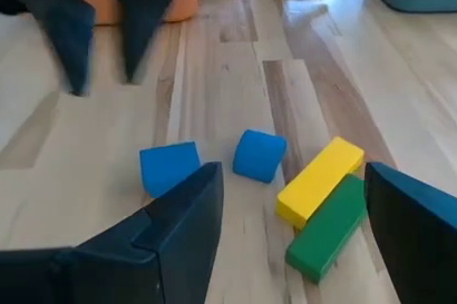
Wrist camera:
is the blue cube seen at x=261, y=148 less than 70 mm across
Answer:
yes
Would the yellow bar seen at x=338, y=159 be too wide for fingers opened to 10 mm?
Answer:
yes
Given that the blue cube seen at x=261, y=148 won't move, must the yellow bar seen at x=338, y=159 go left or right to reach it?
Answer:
left
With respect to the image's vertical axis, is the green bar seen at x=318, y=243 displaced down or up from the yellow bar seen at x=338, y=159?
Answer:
down
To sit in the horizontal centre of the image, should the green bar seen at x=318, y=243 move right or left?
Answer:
left
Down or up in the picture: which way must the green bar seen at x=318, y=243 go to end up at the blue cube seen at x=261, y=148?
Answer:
up
